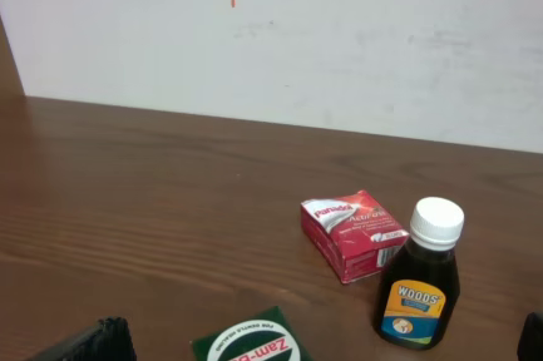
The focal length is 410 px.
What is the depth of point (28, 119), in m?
0.579
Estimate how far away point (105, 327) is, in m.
0.085
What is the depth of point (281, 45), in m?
0.560
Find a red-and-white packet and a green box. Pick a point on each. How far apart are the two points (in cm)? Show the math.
Red-and-white packet: pixel (356, 235), depth ≈ 34.4 cm
Green box: pixel (251, 357), depth ≈ 24.7 cm
Gap across the image ≈ 9.8 cm
Depth gap = 34.4 - 24.7 = 9.7 cm
Total distance = √(gap across the image² + depth gap²) = √(9.8² + 9.7²) = 13.8 cm
